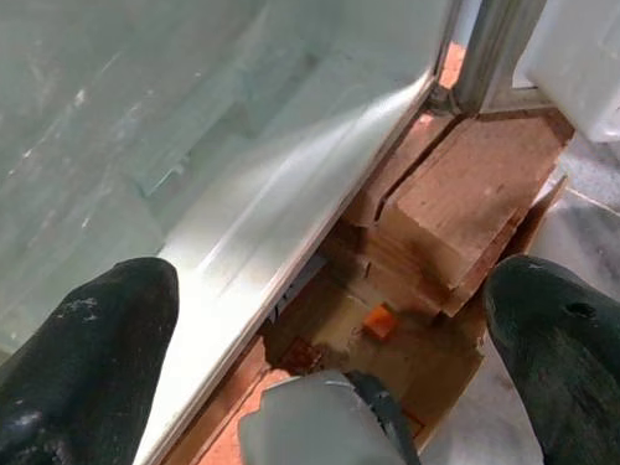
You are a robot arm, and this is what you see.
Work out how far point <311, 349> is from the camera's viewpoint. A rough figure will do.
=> 59 centimeters
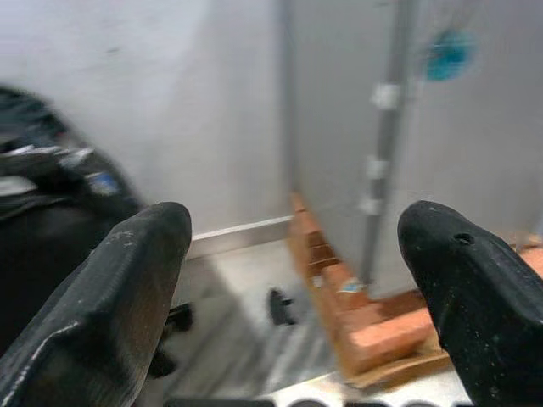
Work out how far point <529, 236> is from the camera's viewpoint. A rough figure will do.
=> 79 centimeters
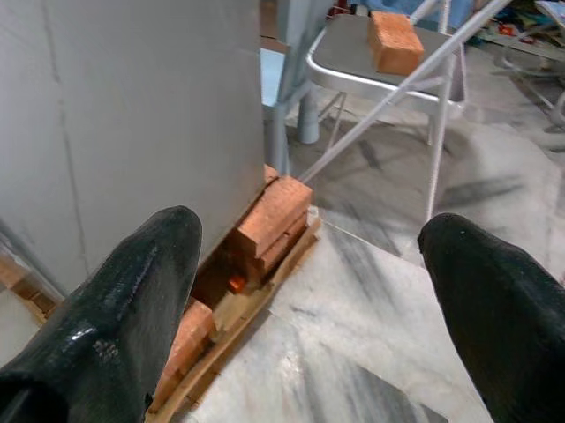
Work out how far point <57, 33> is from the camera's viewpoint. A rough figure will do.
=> 30 centimeters
